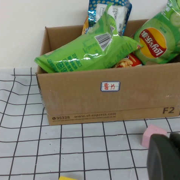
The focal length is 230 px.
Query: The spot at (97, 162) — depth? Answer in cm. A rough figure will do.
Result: Depth: 45 centimeters.
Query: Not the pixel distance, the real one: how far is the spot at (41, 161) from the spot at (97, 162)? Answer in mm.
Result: 115 millimeters or so.
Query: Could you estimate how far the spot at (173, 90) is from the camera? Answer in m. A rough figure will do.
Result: 0.48 meters.
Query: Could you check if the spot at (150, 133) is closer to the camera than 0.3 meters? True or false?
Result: False
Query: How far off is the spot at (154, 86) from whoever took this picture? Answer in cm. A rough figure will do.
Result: Looks like 47 centimeters.
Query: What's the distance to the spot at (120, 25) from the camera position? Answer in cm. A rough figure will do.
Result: That's 53 centimeters.
